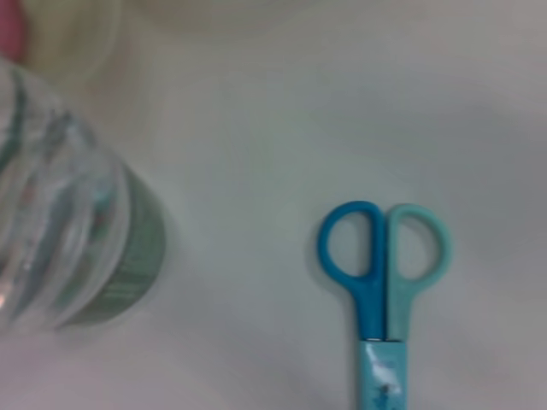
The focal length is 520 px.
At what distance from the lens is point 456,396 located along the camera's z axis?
7.99 inches

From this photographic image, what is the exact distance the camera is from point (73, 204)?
0.105 m

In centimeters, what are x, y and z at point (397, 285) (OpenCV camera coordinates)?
(5.1, 3.1, 20.5)

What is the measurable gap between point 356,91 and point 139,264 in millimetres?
123

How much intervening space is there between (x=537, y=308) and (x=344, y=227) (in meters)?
0.082

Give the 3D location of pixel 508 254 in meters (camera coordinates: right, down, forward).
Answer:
(0.097, 0.019, 0.213)

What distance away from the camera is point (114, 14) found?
0.747 feet

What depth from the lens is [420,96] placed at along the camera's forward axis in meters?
0.224

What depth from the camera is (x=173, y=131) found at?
0.220 metres

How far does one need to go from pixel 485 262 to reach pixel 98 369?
0.159 meters

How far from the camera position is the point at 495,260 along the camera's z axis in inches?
8.36

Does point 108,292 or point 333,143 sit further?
point 333,143

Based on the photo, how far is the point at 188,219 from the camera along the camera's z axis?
0.214 metres

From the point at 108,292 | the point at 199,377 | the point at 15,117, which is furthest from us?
the point at 199,377

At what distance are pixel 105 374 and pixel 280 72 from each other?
0.468ft

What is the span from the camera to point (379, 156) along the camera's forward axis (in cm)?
21.9

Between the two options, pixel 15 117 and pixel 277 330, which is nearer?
pixel 15 117

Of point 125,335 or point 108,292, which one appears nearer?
point 108,292

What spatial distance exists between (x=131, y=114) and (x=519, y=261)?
0.560ft

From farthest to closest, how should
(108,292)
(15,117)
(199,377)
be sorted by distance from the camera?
(199,377), (108,292), (15,117)

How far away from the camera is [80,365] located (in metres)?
0.203

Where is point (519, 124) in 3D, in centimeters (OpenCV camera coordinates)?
(10.6, -3.5, 22.3)

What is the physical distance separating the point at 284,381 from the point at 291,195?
74 mm
